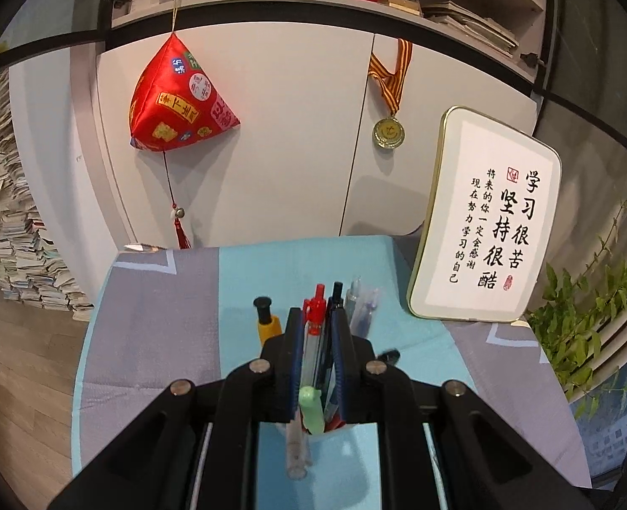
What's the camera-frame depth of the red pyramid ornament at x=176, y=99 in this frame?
262mm.
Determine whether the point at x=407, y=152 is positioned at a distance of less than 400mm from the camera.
No.
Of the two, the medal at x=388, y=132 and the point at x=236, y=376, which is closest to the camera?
The point at x=236, y=376.
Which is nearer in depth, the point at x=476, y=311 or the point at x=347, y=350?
The point at x=347, y=350.
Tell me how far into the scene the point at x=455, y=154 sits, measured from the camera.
222mm.
